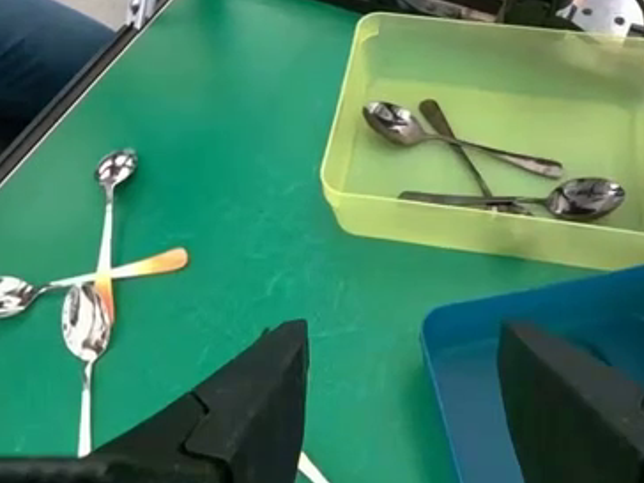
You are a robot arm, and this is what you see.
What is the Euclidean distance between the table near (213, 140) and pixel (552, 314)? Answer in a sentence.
The distance of the table near (213, 140) from pixel (552, 314) is about 31.5 cm.
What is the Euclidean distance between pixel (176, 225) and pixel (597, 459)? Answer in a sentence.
The distance of pixel (176, 225) from pixel (597, 459) is about 43.1 cm.
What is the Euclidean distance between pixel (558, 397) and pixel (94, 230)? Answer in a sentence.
The distance of pixel (558, 397) from pixel (94, 230) is about 45.0 cm.
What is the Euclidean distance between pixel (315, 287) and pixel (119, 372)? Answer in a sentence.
The distance of pixel (315, 287) from pixel (119, 372) is about 15.4 cm.
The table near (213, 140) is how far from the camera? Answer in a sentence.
The table near (213, 140) sits 51.1 cm from the camera.
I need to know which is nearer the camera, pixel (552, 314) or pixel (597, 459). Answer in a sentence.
Of pixel (597, 459) and pixel (552, 314), the one nearer the lens is pixel (597, 459).
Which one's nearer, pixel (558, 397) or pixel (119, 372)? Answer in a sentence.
Of pixel (558, 397) and pixel (119, 372), the camera is closer to pixel (558, 397).
